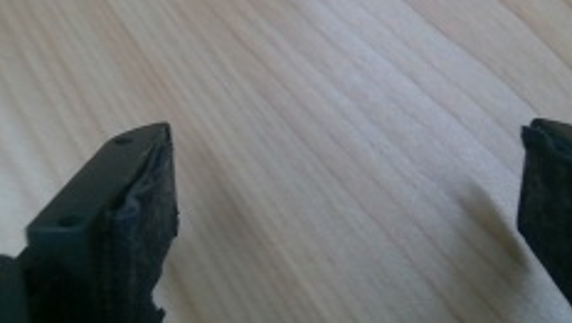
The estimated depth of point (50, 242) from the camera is 62 millimeters.
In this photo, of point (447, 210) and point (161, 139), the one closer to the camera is point (161, 139).
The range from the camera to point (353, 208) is 112 millimeters.
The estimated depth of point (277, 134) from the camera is 119 millimeters.
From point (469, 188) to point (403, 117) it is 21 millimeters.
